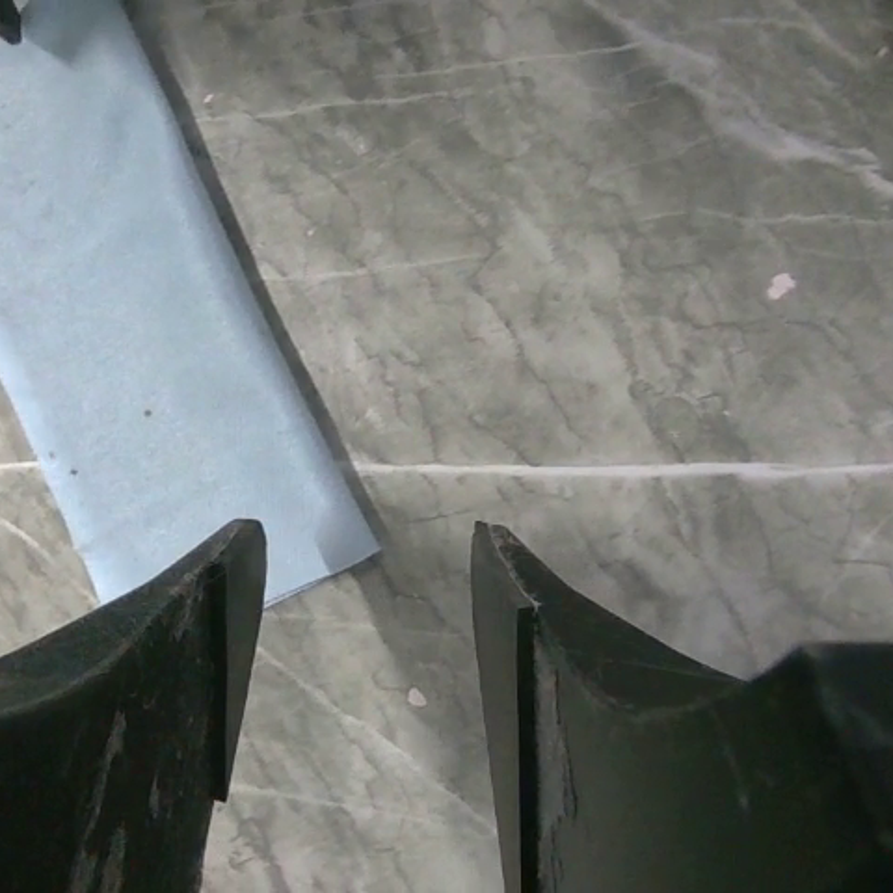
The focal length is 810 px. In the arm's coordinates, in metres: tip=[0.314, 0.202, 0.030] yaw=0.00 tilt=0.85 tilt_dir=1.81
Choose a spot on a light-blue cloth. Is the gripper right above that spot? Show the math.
Light-blue cloth: at (106, 293)
Spot straight below the gripper: (396, 526)
Gap right in the image ≈ -0.067 m
Gap up in the image ≈ 0.050 m
Image right, in the arm's axes = (cos(yaw), sin(yaw)) = (cos(0.00), sin(0.00)) = (1.000, 0.000)
Image up, in the arm's axes = (-sin(yaw), cos(yaw)) = (0.000, 1.000)
Move = gap right · image right + gap up · image up = -0.067 · (1.000, 0.000) + 0.050 · (0.000, 1.000) = (-0.067, 0.050) m
Goal = tip + move = (0.314, 0.202) + (-0.067, 0.050) = (0.247, 0.252) m
Length of the move = √((-0.067)² + 0.050²) = 0.084 m
Lined up (within 0.02 m)? 0.084 ≥ 0.02, so no
